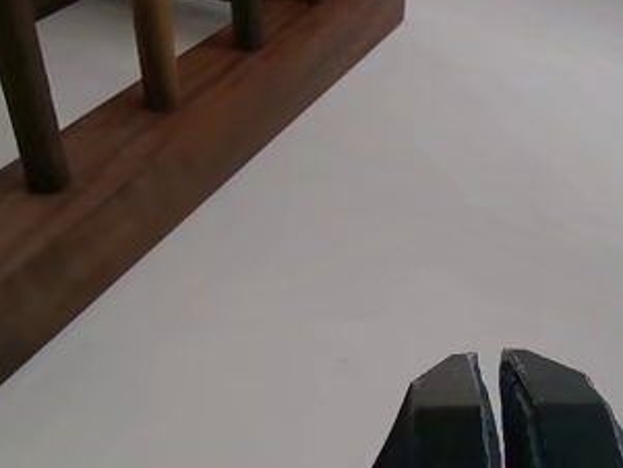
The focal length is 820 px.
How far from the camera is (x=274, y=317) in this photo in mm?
163

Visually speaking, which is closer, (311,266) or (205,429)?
(205,429)

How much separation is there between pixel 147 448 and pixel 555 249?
0.099m

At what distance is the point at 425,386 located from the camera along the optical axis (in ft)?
0.278

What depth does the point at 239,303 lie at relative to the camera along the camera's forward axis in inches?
6.56

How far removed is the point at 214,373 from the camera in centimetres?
15.1

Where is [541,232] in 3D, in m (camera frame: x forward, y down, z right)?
(0.186, 0.000, 0.053)

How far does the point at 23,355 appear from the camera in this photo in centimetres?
15.1

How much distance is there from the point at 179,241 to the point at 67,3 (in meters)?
0.138

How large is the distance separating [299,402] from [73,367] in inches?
1.65

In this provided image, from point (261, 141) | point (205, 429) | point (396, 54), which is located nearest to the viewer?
point (205, 429)

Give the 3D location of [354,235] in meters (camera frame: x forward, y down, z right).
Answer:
(0.185, 0.000, 0.010)

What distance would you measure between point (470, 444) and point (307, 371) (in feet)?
0.263

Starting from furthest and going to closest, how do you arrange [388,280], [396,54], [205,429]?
[396,54] → [388,280] → [205,429]

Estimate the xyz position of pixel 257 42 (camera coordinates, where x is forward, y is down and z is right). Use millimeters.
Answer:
(217, -49, -13)

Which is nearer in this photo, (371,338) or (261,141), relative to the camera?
(371,338)

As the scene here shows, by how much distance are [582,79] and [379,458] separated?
20.4 cm

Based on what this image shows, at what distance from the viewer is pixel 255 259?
7.01 inches

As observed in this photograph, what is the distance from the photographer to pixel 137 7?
17.7 centimetres

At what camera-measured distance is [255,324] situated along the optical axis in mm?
161

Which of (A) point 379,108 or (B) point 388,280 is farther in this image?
(A) point 379,108

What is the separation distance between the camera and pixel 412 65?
256 millimetres
